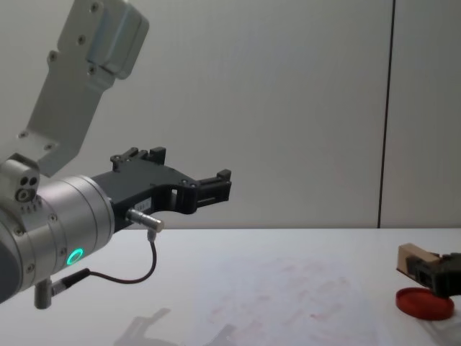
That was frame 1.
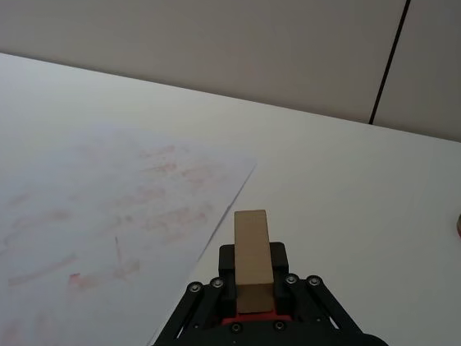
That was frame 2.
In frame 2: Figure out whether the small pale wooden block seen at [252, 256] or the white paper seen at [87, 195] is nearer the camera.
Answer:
The small pale wooden block
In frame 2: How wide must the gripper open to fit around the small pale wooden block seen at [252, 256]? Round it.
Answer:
Around 0.02 meters
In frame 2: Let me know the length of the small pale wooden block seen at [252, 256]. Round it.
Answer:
Around 0.05 meters
